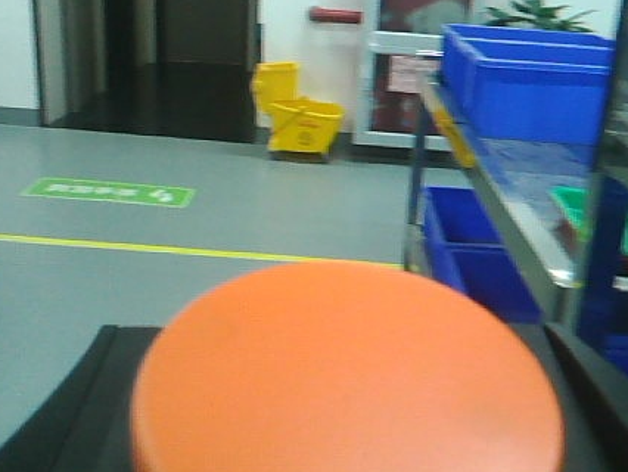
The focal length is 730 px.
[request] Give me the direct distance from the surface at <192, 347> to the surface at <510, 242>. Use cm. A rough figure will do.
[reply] Around 102 cm.
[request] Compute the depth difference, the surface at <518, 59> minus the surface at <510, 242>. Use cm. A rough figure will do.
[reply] I'd say 83 cm.
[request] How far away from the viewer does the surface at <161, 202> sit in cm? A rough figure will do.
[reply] It's about 350 cm away.
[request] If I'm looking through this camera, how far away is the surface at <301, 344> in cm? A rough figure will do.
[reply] Its depth is about 9 cm.
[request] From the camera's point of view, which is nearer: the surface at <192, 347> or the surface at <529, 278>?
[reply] The closer one is the surface at <192, 347>.
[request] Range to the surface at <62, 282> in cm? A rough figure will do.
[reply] Approximately 269 cm.
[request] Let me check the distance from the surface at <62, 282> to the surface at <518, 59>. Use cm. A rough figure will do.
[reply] About 177 cm, straight-line.
